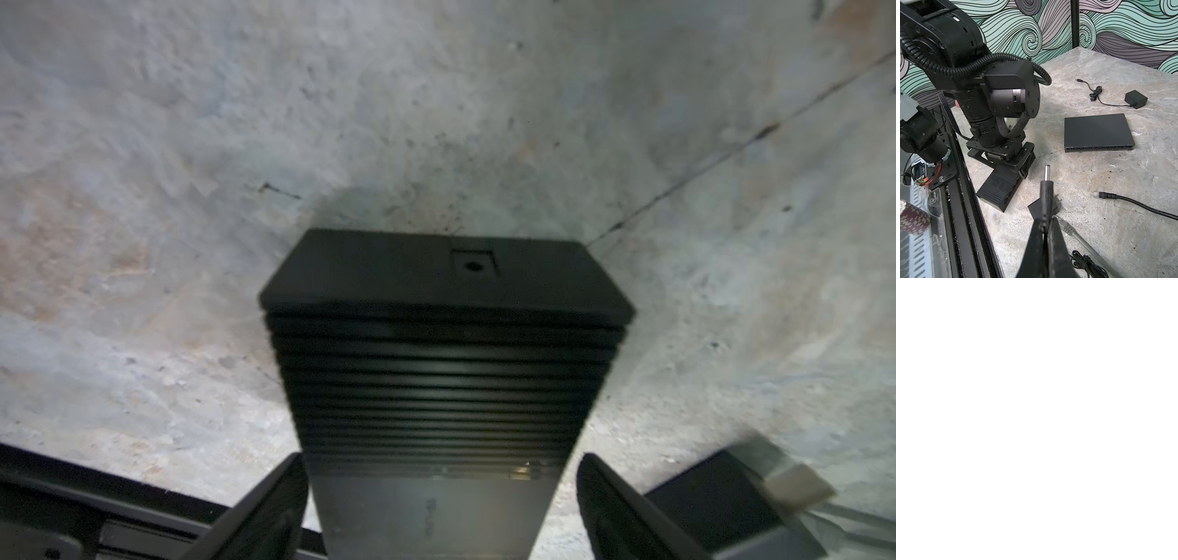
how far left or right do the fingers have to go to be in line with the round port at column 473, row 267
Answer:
8 mm right
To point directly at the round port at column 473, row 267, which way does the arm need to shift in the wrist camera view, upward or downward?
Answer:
Up
